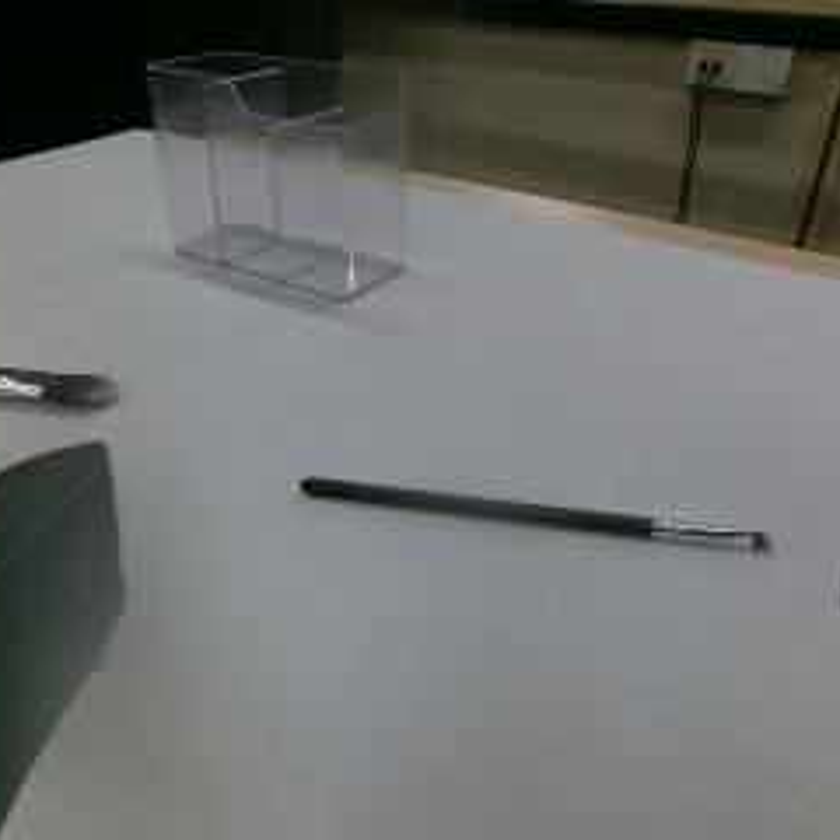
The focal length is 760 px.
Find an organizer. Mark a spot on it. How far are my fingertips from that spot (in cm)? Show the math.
Where the fingertips would meet: pixel (471, 463), depth ~ 11.2 cm
Organizer: pixel (281, 131), depth ~ 35.1 cm
Ahead = object depth - fingertip depth = 35.1 - 11.2 = 23.9 cm
Right of the fingertips ~ -6.9 cm
Down from the fingertips ~ -13.9 cm
Straight-line distance = sqrt(ahead**2 + right**2 + down**2) = sqrt(23.9**2 + (-6.9)**2 + (-13.9)**2) = 28.5 cm
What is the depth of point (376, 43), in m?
1.669
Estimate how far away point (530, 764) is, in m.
0.175
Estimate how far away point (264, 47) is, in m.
1.270
